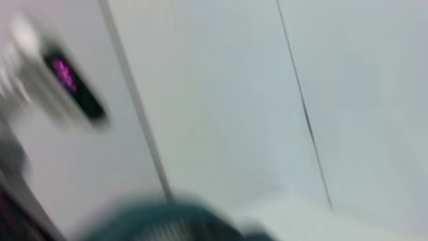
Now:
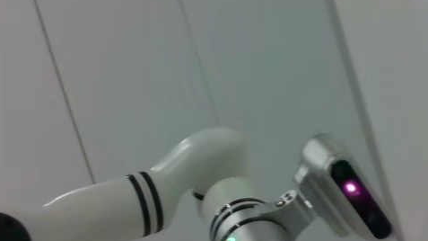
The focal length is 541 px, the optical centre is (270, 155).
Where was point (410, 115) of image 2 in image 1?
[167, 59]
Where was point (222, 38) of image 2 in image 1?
out of view
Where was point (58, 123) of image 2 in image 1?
out of view
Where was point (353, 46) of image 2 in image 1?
out of view
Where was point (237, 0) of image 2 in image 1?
out of view
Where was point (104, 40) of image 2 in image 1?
out of view
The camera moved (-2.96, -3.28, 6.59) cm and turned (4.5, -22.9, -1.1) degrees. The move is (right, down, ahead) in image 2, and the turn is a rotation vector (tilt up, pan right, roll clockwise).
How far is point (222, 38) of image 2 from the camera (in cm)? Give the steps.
Same point in image 1: out of view, so can't triangulate
Depth by eye ≈ 144.2 cm
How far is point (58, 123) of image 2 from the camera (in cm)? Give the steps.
Same point in image 1: out of view, so can't triangulate
Depth by eye ≈ 147.9 cm
